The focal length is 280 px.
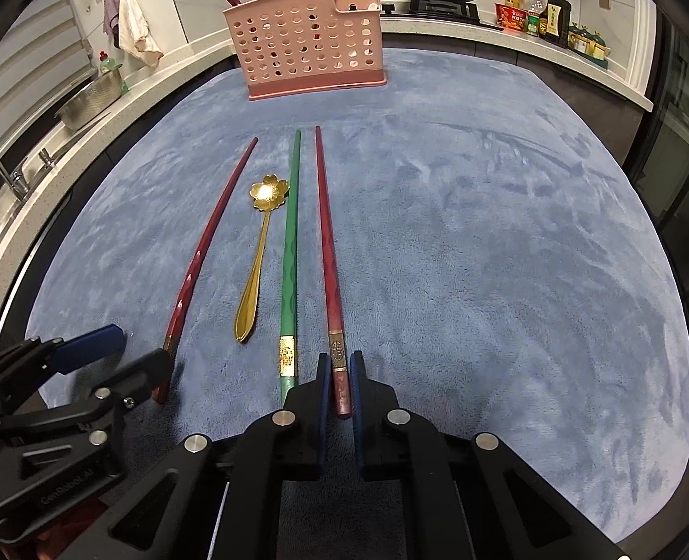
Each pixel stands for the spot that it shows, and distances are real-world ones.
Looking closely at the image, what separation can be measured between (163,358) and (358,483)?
110 mm

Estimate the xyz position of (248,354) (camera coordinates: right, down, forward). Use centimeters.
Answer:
(-4.9, 3.7, 13.5)

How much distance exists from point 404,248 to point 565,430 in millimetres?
131

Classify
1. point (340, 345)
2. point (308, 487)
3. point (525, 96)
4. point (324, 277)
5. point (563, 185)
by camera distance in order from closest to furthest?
point (308, 487) < point (340, 345) < point (324, 277) < point (563, 185) < point (525, 96)

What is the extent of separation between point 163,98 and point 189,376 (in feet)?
2.033

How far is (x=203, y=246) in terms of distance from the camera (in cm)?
17.7

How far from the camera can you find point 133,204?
0.769 feet

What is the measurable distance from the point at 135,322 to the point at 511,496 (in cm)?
21.4

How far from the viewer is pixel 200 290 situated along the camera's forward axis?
0.529 feet

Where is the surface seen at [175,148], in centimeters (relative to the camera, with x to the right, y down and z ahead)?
(-21.2, -16.8, 28.5)

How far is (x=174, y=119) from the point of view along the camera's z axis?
1.168ft

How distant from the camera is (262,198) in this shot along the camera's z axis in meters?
0.182

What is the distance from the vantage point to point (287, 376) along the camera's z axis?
0.404 ft

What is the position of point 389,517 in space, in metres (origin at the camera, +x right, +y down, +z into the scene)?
(0.019, 0.097, 0.086)

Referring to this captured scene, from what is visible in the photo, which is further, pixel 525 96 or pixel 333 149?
pixel 525 96

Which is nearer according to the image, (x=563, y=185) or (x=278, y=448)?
(x=278, y=448)

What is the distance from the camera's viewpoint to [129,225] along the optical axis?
21.5 cm

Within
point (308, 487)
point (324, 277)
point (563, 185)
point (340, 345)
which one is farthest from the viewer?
point (563, 185)

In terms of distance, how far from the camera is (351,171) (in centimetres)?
20.0

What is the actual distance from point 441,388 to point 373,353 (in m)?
0.035

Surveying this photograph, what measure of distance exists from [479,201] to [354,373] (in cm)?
14.0

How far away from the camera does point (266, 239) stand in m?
0.174

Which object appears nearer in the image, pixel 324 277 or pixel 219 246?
pixel 324 277
